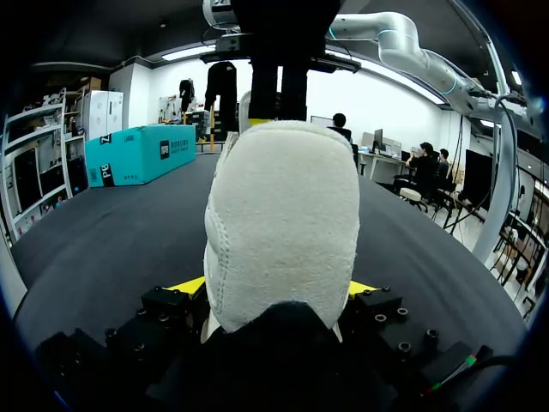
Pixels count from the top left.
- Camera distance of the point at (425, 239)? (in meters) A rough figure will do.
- approx. 0.21 m
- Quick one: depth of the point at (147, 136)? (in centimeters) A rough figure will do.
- approx. 36 cm
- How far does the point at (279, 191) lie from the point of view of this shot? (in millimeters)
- approx. 61 mm
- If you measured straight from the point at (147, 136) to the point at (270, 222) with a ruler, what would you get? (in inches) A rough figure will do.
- approx. 19 in
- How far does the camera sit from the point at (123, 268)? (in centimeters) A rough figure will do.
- approx. 13 cm
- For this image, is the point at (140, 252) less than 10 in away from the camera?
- yes
